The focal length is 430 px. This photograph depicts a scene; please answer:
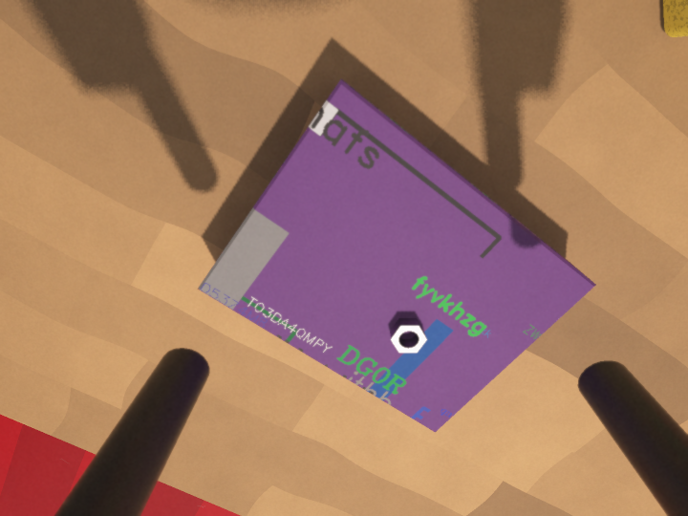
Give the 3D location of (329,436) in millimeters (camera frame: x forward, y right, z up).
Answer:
(186, -6, -77)

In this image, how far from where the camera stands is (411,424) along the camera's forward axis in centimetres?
18.3

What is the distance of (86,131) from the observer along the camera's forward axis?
136mm

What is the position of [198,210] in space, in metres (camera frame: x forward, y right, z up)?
(0.146, -0.049, 0.016)

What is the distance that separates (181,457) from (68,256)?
100mm

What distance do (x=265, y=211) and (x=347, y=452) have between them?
0.396 ft

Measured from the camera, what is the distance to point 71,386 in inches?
6.93

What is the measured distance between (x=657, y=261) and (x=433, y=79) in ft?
0.338

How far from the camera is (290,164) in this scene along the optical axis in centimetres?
11.9

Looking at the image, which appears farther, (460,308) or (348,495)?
(348,495)

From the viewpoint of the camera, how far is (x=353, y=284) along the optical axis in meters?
0.134

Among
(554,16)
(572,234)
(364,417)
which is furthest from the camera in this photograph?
(364,417)

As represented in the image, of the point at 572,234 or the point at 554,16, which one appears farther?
the point at 572,234

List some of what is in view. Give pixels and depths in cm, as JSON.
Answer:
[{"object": "box", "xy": [388, 260], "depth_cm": 13.0}, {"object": "nut", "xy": [407, 343], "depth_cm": 13.9}]

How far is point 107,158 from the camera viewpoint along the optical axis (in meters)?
0.140

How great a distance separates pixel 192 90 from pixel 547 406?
17.8cm

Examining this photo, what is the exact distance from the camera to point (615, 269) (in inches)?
6.09

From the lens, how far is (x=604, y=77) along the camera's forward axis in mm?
130
